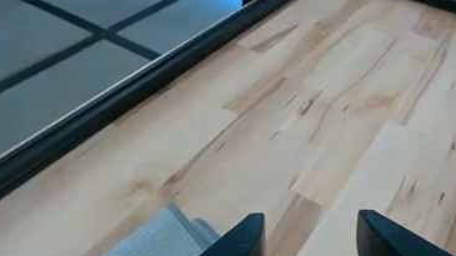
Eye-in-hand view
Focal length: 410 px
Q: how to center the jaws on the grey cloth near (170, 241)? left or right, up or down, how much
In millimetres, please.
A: 83 millimetres to the left, 97 millimetres down.
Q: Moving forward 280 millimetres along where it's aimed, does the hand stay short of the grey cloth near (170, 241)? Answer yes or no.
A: No.
